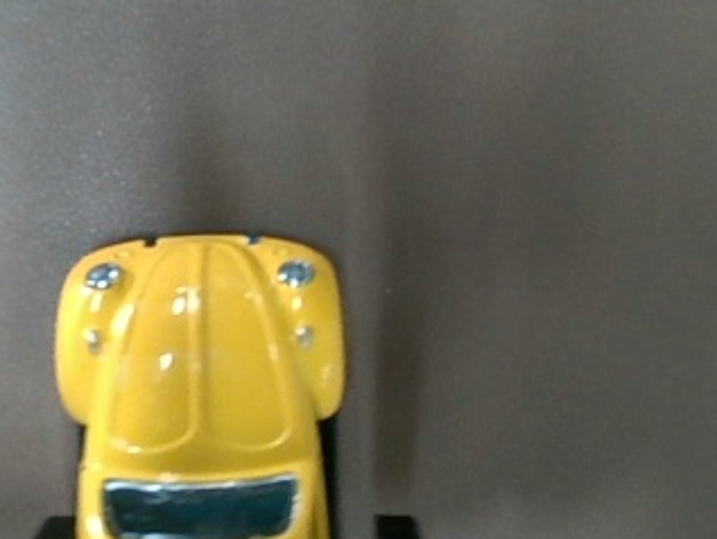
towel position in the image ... not found
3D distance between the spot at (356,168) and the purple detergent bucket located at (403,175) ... not in frame
car (x, y) ... (202,467)
dist the spot at (118,429) to the spot at (467,472) ... 6.8cm
